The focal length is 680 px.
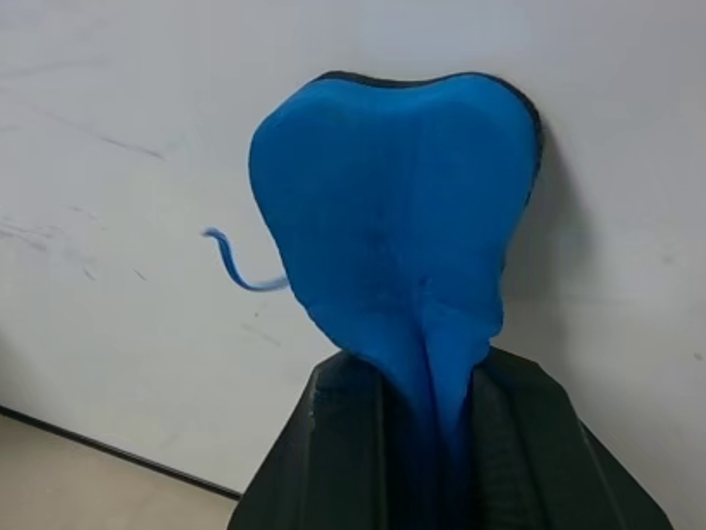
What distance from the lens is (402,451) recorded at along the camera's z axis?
0.277ft

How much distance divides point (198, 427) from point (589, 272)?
116 millimetres

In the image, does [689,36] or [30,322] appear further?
[30,322]

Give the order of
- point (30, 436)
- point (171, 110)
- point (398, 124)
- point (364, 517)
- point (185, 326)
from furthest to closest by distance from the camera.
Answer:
point (30, 436)
point (185, 326)
point (171, 110)
point (398, 124)
point (364, 517)

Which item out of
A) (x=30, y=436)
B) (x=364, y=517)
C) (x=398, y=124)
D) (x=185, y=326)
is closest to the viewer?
(x=364, y=517)

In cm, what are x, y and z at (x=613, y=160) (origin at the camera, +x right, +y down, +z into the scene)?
(3.4, -1.3, 8.9)

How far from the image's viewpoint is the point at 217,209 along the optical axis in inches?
4.75

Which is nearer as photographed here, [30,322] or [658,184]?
[658,184]

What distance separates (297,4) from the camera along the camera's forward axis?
0.303 feet

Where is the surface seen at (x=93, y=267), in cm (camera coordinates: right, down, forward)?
(-5.6, 0.1, 14.5)

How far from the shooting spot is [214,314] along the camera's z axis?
14.0 centimetres

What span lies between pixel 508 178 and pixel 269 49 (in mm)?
40

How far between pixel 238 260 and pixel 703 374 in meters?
0.08

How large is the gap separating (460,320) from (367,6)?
0.04m

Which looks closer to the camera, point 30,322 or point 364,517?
point 364,517

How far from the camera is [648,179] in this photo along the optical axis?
0.293 feet

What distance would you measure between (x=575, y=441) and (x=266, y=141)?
51 mm

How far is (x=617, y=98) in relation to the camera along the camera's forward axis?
84 mm

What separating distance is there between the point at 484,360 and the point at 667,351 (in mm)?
36

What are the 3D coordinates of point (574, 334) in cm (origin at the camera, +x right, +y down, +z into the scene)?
(3.5, 1.1, 10.9)

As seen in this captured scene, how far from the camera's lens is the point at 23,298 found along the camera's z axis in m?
0.17

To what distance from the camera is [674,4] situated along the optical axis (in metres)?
0.08

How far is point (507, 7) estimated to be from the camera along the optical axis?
0.08m
